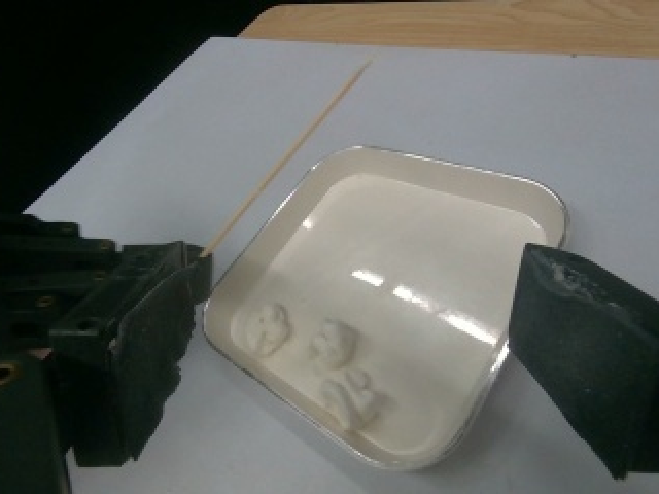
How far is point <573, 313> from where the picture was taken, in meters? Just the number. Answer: 0.080
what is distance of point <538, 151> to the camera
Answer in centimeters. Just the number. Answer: 25.3
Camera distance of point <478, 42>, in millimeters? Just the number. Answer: 366
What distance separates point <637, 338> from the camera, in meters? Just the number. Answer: 0.068
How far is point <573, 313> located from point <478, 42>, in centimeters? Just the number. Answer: 34.5
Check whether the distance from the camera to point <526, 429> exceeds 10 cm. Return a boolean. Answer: true
